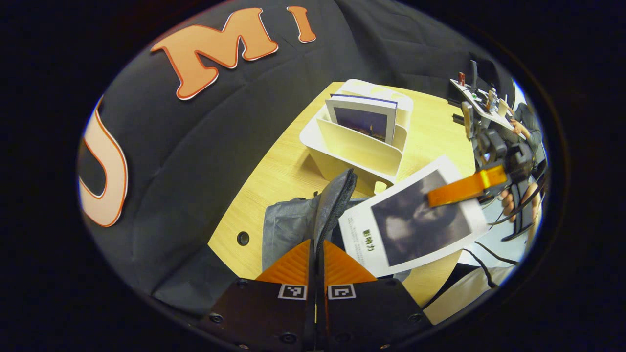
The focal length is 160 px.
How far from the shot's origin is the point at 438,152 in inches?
16.35

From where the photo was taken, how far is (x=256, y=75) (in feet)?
1.188

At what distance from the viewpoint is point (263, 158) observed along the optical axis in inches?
23.55

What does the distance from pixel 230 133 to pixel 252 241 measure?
383 mm

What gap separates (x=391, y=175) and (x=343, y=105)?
0.258 metres

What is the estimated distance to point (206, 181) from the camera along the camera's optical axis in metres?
0.386

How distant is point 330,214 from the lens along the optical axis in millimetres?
141

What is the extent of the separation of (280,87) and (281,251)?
614mm

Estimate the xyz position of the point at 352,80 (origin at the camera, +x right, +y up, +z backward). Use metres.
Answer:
(0.142, 0.393, -0.444)

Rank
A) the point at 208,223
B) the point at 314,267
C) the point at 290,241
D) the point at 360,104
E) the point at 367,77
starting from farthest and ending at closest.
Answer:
the point at 367,77, the point at 208,223, the point at 290,241, the point at 360,104, the point at 314,267

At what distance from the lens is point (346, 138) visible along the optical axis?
37.4 centimetres

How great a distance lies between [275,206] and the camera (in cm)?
44.2

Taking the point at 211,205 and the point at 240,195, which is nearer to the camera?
the point at 211,205

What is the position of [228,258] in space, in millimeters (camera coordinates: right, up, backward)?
(-292, -317, -419)

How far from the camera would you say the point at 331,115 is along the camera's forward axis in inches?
14.20

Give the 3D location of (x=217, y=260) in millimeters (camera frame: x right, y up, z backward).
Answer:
(-369, -363, -444)

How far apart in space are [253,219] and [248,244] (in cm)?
9.6

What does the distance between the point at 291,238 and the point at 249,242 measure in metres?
0.168

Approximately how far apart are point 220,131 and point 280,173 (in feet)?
0.869

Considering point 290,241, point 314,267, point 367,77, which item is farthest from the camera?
point 367,77

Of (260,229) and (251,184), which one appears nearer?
(260,229)

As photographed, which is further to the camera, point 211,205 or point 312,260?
point 211,205

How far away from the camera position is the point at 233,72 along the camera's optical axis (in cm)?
29.1
